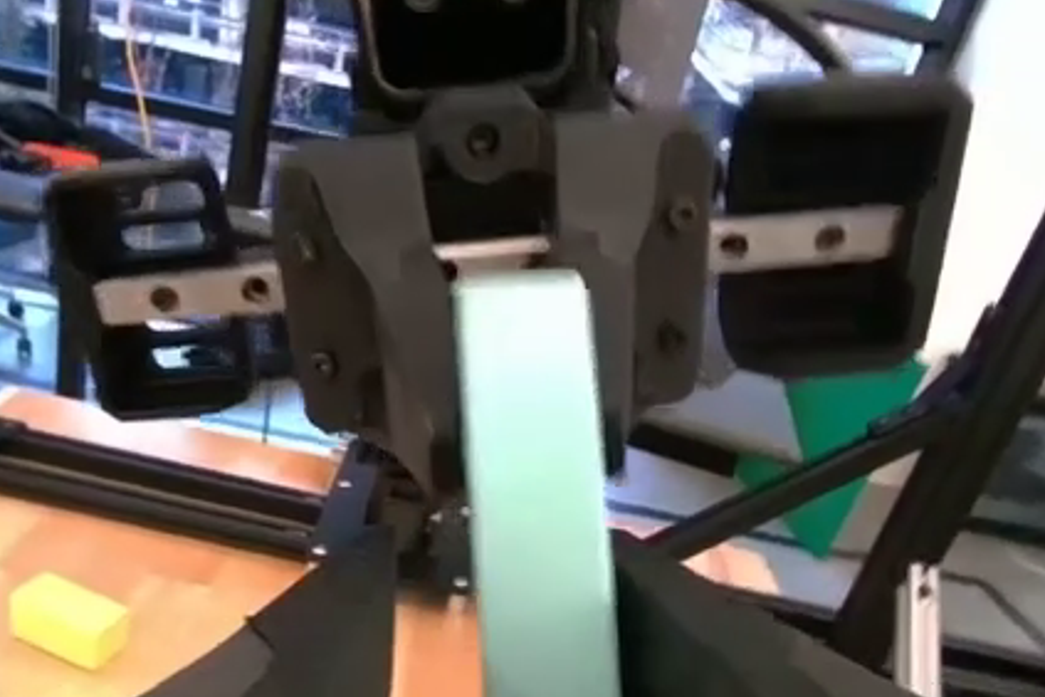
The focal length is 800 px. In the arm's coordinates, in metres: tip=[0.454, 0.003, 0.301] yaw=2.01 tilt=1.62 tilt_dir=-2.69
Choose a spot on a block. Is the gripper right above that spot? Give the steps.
Block: at (67, 619)
Where the gripper would land: (499, 565)
Error right in the picture ~ -0.174 m
Error up in the picture ~ 0.312 m (measured in the arm's xy plane; from this camera angle, the point appears below the landing spot)
Picture right, in the arm's axes = (cos(yaw), sin(yaw)) = (cos(2.01), sin(2.01)) = (-0.425, 0.905)
Picture up, in the arm's axes = (-sin(yaw), cos(yaw)) = (-0.905, -0.425)
Move = error right * picture right + error up * picture up = -0.174 * (-0.425, 0.905) + 0.312 * (-0.905, -0.425) = (-0.208, -0.290) m
New position = tip + move = (0.454, 0.003) + (-0.208, -0.290) = (0.246, -0.287) m
Distance to move = sqrt((-0.208)**2 + (-0.290)**2) = 0.357 m
Lined up (within 0.02 m)? 0.357 >= 0.02, so no
